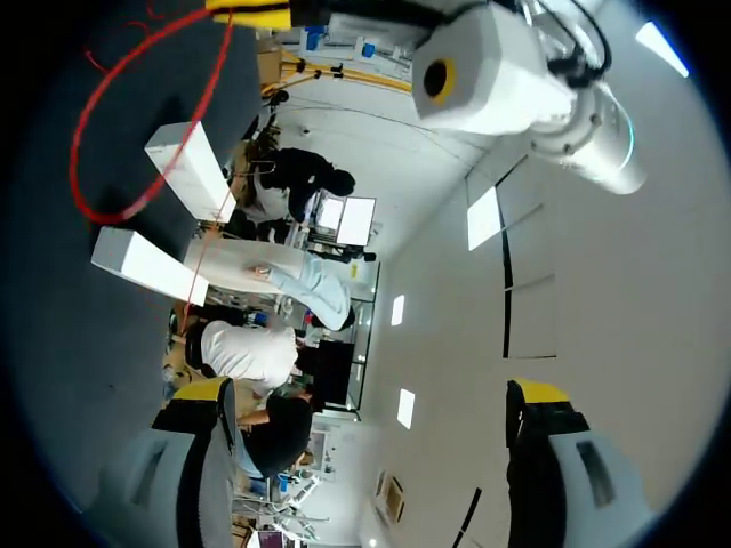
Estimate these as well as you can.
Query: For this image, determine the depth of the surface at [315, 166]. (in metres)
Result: 1.65
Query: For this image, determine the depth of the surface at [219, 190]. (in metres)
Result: 0.42
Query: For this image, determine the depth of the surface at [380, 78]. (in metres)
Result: 1.34
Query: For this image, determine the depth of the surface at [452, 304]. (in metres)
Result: 2.88
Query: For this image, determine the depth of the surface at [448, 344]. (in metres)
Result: 2.76
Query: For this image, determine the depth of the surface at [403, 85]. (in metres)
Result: 1.37
